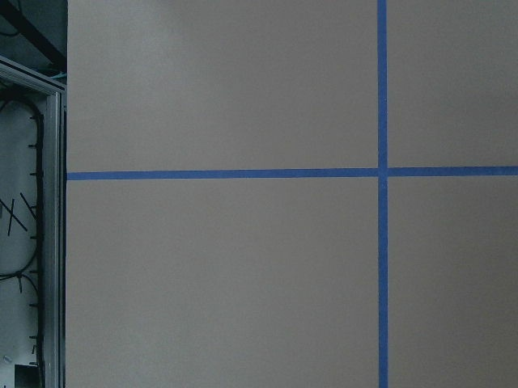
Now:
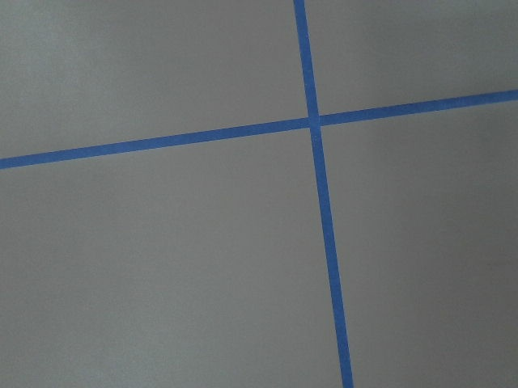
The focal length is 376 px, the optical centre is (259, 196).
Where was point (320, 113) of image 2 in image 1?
[388, 166]
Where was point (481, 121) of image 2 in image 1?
out of view
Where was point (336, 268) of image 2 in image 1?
[386, 297]
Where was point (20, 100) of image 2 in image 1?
[148, 127]
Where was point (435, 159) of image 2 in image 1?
[486, 217]
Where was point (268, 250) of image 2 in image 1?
[329, 274]
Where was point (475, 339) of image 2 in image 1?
[502, 377]
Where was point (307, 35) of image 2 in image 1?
[386, 99]
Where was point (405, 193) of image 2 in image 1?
[455, 243]
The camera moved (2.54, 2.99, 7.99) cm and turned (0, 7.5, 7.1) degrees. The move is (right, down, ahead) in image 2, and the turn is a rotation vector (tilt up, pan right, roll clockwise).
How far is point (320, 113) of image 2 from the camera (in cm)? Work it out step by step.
Match in image 1: (388, 166)
Lens distortion: small
Without the rotation = (388, 166) rotated by (0, -7.5, -7.1) degrees = (331, 155)
Parallax in y = 155 − 113 = 42 px
Pixels from centre = 155 − 196 = -41 px
Depth = (focal length × move down − pixels from centre × move ahead) ÷ parallax = (376 × 2.99 − (-41) × 7.99) ÷ 42 = (1124.24 − (-327.59)) ÷ 42 = 1451.83 ÷ 42 = 34.6 cm
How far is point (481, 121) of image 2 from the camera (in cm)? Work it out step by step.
Match in image 1: out of view, so can't triangulate
Estimated depth ≈ 34.7 cm
